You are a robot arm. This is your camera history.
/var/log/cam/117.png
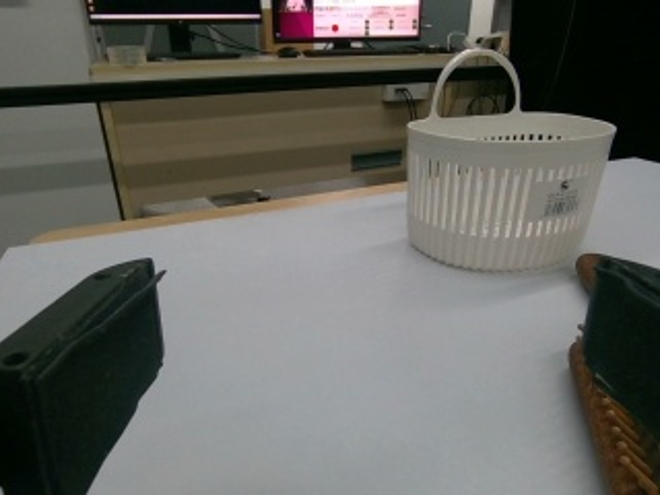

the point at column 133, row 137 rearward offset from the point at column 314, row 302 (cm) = 102.4
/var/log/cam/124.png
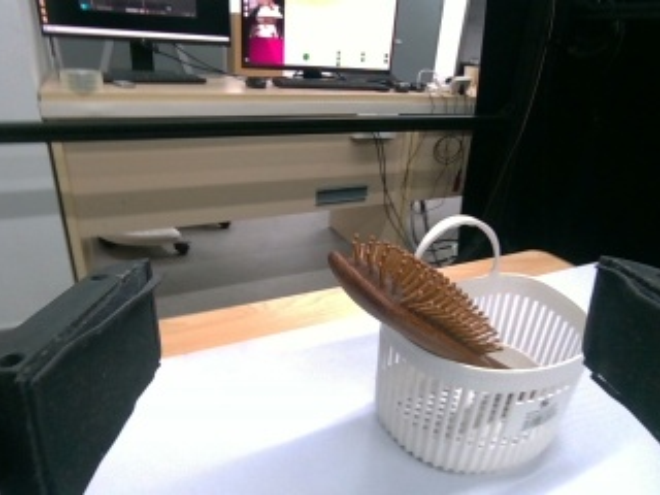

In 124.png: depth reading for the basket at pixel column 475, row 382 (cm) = 27.7
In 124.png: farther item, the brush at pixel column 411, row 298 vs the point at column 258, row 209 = point at column 258, row 209
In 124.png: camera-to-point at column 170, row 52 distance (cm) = 172.8
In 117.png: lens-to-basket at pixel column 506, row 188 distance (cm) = 31.0
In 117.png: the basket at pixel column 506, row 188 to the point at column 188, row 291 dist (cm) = 23.6
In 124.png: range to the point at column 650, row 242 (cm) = 132.5
